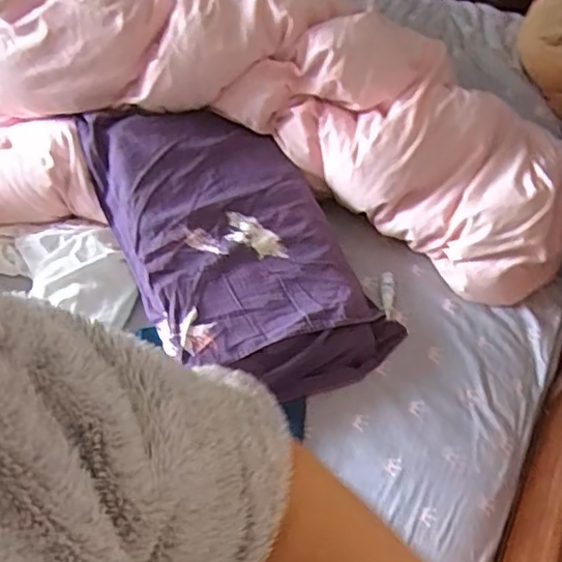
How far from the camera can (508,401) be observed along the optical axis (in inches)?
40.36

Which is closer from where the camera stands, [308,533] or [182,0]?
[308,533]

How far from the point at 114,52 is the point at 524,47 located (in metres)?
0.994

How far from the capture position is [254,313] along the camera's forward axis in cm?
104.3

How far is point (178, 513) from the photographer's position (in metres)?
0.228

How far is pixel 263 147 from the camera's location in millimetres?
1227

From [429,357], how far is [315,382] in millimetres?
213

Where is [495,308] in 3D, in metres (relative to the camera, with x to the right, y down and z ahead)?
(0.409, 0.062, 1.150)

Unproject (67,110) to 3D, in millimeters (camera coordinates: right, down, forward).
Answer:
(-395, -302, 1198)

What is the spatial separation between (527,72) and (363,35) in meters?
0.588

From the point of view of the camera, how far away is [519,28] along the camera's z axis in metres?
1.622

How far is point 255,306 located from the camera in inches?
41.44

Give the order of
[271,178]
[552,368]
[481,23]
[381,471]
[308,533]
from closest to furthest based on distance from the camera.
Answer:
[308,533] < [381,471] < [552,368] < [271,178] < [481,23]

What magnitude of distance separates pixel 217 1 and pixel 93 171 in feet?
1.205

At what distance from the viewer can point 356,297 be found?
3.601ft

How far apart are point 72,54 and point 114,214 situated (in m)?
0.265

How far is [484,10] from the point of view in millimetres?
1790

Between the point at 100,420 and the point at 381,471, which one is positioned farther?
the point at 381,471

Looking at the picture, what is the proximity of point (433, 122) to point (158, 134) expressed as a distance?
501mm

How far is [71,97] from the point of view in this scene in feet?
3.855

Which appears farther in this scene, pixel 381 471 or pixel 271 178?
pixel 271 178

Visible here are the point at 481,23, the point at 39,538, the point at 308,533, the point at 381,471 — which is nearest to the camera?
the point at 39,538

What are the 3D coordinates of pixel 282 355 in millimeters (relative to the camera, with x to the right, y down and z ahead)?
(2, 132, 1003)
